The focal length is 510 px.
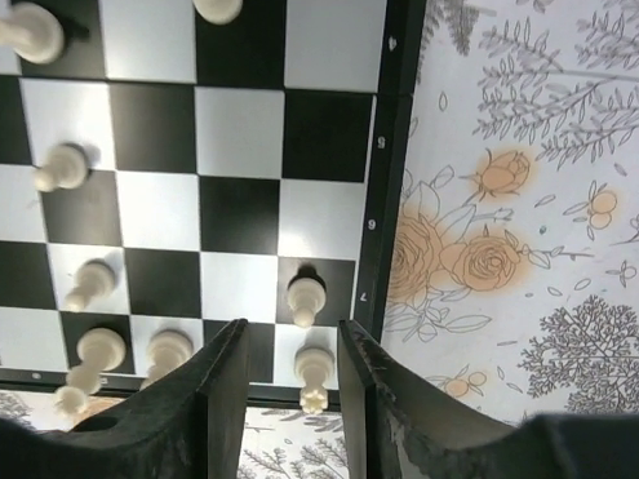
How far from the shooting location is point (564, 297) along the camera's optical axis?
0.756ft

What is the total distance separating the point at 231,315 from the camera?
0.214 m

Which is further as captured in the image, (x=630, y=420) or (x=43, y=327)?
(x=43, y=327)

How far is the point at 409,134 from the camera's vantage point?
20.4cm

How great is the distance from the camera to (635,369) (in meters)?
0.244

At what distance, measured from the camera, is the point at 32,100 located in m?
0.181

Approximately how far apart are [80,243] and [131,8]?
0.091m

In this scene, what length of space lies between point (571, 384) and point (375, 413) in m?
0.202

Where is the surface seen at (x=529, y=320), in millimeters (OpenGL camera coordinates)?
(97, -38, -234)

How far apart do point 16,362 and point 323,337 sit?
142mm

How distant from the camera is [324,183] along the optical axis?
0.636 ft

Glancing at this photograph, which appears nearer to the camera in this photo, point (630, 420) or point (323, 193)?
point (630, 420)

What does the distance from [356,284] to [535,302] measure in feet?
0.280

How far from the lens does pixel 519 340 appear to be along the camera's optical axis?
0.238 metres

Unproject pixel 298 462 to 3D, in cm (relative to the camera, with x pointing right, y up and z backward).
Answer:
(-1.1, -12.0, -26.5)

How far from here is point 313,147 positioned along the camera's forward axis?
0.620 ft

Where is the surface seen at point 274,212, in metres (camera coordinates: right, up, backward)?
(-0.018, 0.010, -0.197)

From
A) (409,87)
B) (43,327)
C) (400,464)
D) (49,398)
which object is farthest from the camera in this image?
(49,398)

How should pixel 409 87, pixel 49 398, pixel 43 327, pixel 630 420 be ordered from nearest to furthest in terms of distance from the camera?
pixel 630 420 < pixel 409 87 < pixel 43 327 < pixel 49 398

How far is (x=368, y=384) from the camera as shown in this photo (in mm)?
95

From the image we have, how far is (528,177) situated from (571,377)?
10.5 centimetres

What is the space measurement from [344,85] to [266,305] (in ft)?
0.304

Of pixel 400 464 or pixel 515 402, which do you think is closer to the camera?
pixel 400 464
